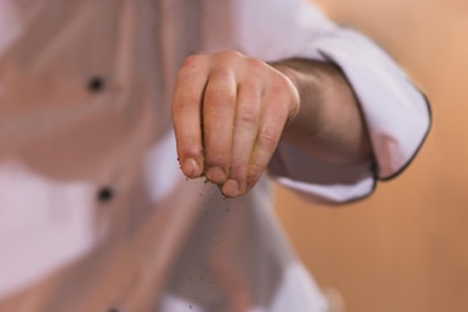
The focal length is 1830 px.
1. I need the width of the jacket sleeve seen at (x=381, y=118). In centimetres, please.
13 centimeters
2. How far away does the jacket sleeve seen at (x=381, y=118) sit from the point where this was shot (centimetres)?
150 centimeters
